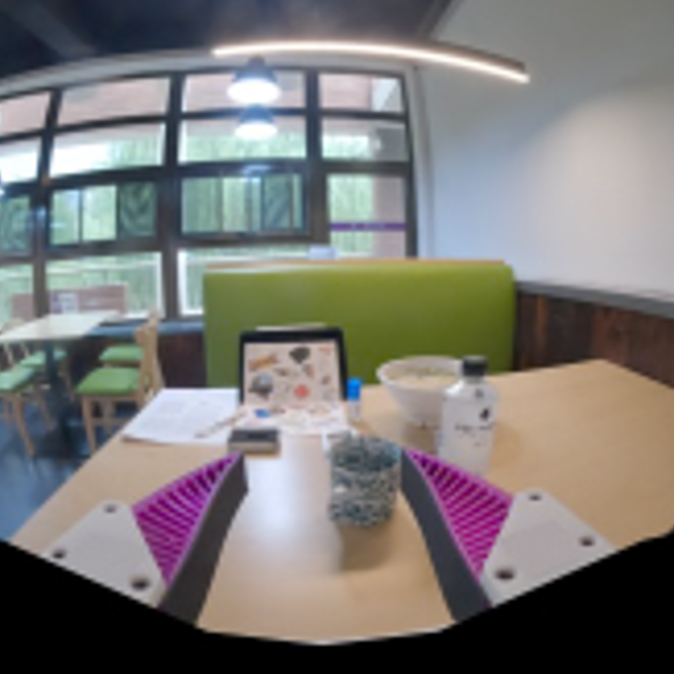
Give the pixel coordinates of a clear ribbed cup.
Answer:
[361,477]

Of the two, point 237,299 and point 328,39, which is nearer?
point 328,39

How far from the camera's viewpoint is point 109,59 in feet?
6.455

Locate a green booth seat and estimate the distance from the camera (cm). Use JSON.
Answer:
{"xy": [357, 303], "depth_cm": 140.3}

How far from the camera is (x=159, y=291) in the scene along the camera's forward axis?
2.929 meters

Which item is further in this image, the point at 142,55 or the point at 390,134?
the point at 390,134

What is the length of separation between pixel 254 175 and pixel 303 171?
1.502 feet

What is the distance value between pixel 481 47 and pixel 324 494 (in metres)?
2.605

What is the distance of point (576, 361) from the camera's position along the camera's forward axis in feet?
3.596

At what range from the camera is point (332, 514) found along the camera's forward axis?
1.332 ft

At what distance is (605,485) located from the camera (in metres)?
0.374

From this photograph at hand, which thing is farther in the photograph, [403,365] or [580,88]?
[580,88]

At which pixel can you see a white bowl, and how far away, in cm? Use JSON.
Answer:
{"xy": [419, 394], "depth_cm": 58.0}

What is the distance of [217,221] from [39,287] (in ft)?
6.045

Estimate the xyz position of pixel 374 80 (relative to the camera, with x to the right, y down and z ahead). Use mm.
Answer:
(405, -2592, 2984)

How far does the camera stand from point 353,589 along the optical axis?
289 mm

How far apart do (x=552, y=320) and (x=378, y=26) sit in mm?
2935

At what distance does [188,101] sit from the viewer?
2.606 metres

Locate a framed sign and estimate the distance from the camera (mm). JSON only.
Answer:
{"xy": [291, 370], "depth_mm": 829}

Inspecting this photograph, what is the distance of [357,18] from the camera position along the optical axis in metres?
2.184

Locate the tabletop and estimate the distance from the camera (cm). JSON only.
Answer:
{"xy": [605, 436], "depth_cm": 51.3}

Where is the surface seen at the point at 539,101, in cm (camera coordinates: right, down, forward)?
(105.6, -117.7, 131.6)
